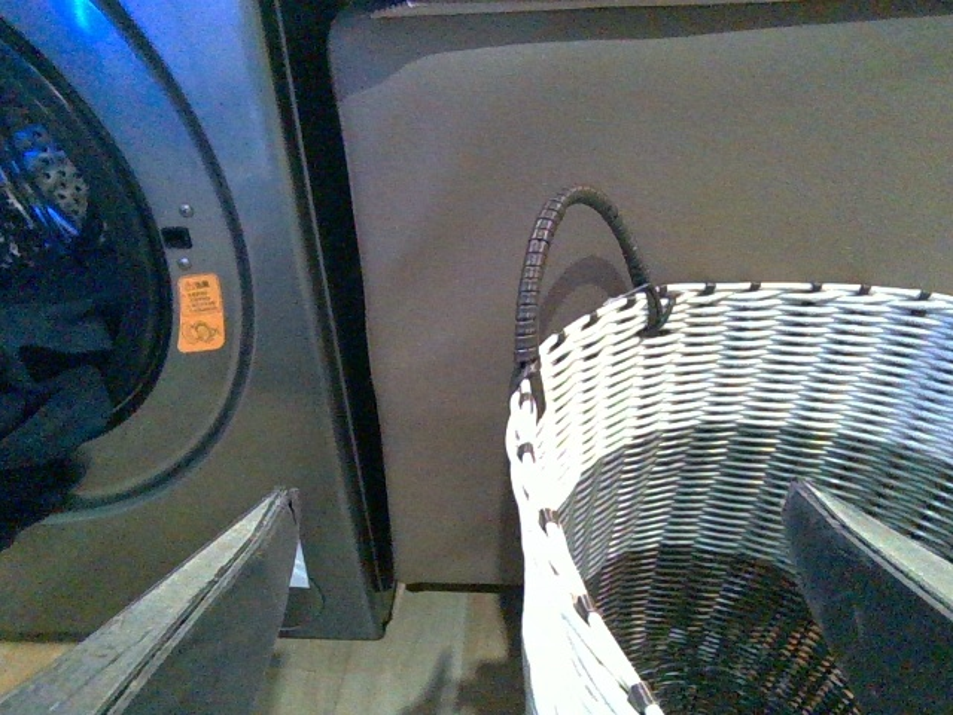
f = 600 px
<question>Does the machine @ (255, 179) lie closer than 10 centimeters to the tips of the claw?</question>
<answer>no</answer>
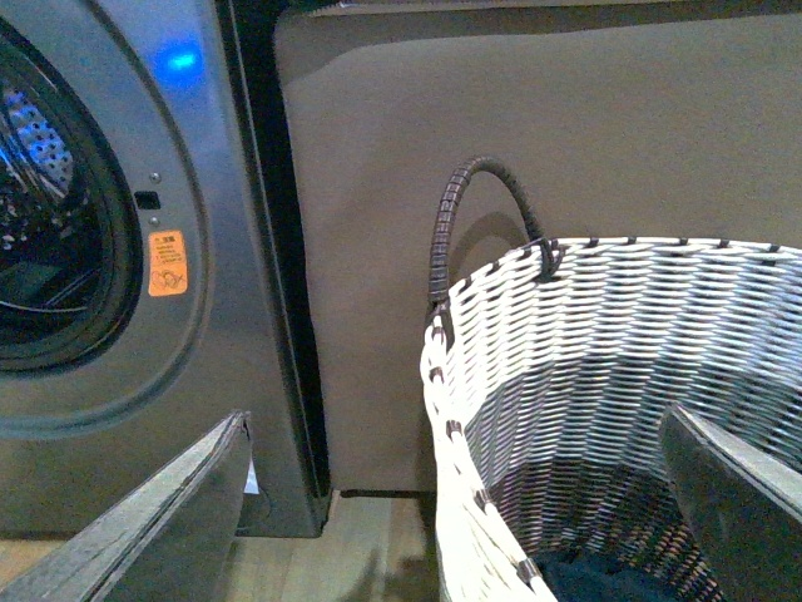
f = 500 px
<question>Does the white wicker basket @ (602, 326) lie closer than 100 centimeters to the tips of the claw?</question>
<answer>yes</answer>
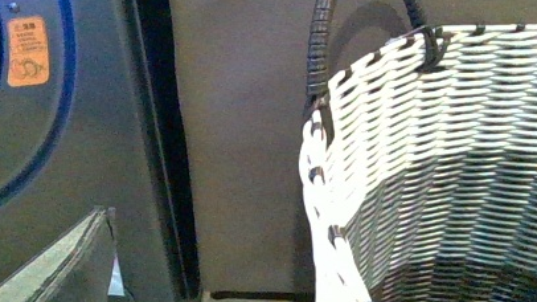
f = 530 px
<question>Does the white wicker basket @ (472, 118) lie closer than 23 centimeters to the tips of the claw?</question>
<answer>no</answer>
